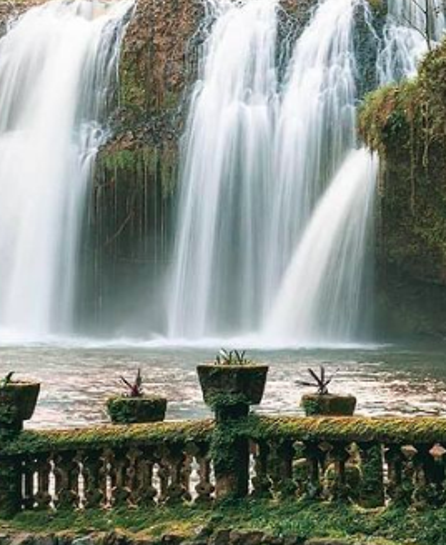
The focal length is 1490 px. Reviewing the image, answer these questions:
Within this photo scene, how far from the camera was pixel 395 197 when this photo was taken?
3543 cm

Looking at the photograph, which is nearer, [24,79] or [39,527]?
[39,527]

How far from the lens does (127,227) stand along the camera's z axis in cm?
3962

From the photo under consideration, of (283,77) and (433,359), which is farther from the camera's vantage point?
(283,77)

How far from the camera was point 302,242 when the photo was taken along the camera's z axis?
36965 millimetres

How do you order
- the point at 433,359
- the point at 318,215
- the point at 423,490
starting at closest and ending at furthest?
the point at 423,490
the point at 433,359
the point at 318,215

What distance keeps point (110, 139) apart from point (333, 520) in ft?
97.1

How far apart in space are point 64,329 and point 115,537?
2807 cm

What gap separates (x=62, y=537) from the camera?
1202 centimetres

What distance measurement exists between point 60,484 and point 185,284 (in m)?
25.9

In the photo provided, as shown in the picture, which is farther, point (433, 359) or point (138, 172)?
point (138, 172)

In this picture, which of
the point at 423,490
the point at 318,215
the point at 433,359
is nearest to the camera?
the point at 423,490

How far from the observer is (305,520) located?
11123 mm

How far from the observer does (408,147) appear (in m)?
34.6

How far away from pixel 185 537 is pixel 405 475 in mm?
1801

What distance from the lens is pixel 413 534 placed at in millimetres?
10658

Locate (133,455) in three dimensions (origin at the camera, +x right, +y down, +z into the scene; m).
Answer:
(-0.73, 1.50, 12.20)

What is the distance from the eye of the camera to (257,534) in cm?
1117

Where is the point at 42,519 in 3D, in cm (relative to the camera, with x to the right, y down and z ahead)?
(-151, 205, 1242)

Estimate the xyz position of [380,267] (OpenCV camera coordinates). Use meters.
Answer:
(3.83, -0.12, 36.34)

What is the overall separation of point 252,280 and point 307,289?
158 cm

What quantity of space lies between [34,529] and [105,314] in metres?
27.9

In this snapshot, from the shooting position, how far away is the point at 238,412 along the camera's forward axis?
11772mm
